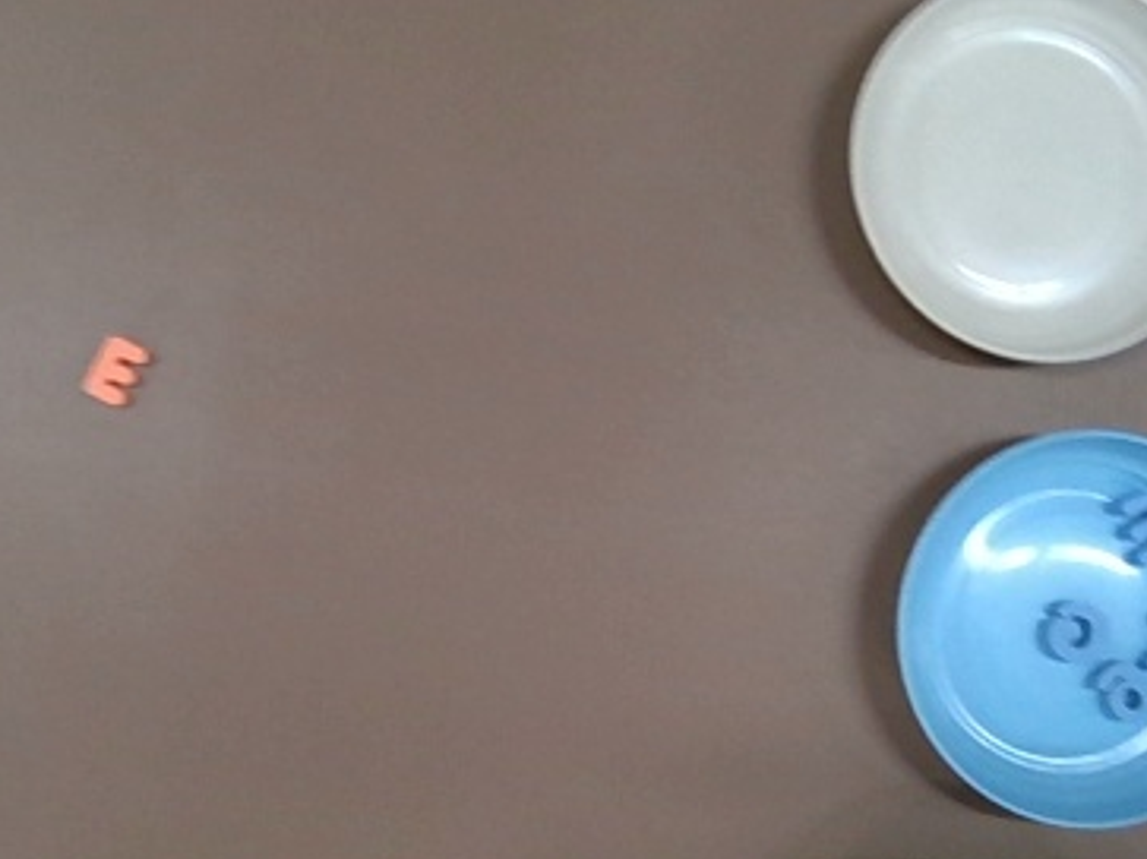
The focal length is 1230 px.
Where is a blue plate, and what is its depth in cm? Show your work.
Pixel: (1094, 611)
Endpoints: (1091, 434), (1091, 825)
Apparent size = 825 - 434 = 391 px
Actual size ≈ 19.5 cm
Distance from the camera = focal length × actual size / apparent size = 1230 × 19.5 / 391 = 61.3 cm
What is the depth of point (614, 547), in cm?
62.0
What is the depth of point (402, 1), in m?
0.618
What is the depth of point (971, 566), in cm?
61.9
